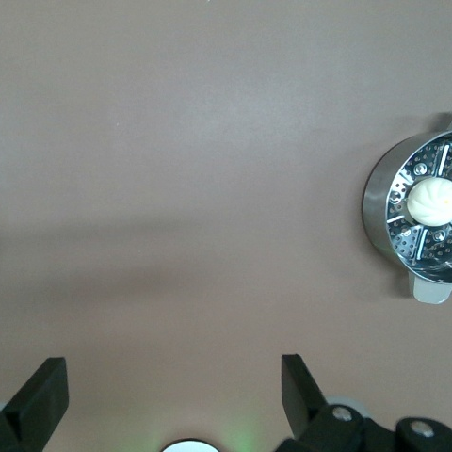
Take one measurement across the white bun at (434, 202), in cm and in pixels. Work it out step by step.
Physical size ≈ 8.0 cm
Endpoints: (434, 177), (434, 226)
Size in the image = 226 - 177 = 49 px
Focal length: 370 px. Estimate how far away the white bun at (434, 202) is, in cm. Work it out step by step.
Depth = focal length * physical size / size in the image = 370 * 8.0 / 49 = 60.4 cm
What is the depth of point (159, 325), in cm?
64.9
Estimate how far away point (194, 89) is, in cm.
57.7
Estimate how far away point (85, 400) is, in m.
0.675
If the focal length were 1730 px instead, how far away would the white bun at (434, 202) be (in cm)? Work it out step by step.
Depth = focal length * physical size / size in the image = 1730 * 8.0 / 49 = 282.4 cm
